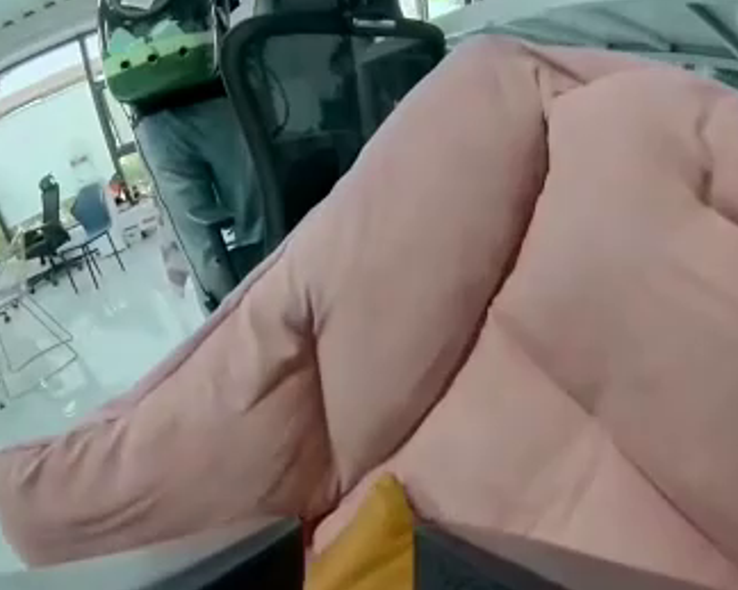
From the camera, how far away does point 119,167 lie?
11.989 ft

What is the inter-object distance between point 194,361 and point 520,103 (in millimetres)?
342

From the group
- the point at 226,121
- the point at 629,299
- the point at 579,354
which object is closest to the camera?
the point at 629,299

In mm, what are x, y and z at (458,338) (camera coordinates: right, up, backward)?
(70, -33, -263)

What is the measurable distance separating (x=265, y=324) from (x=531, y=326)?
205 millimetres

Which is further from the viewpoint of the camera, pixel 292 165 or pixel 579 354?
pixel 292 165

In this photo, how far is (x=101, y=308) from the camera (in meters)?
2.309

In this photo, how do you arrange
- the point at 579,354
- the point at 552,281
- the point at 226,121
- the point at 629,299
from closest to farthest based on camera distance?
the point at 629,299 < the point at 579,354 < the point at 552,281 < the point at 226,121

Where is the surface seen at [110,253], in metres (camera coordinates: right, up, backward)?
(-2.749, 0.536, -3.209)

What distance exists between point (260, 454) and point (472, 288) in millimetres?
217

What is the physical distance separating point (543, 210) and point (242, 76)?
0.540m

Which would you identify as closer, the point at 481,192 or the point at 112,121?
the point at 481,192

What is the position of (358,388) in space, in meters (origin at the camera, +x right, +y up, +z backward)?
(-0.008, -0.075, -0.269)

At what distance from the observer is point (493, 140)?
0.246 meters

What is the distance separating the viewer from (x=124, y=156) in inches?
144.28

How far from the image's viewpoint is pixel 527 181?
23.8 centimetres

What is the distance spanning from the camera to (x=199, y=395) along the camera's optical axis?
267mm

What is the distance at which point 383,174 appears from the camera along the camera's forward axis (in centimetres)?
27.1

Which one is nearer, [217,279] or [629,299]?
[629,299]

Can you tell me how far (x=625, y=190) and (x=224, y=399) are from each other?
315mm

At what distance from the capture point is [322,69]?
0.597 meters

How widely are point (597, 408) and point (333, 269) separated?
0.208m

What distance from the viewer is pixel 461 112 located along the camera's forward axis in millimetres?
259
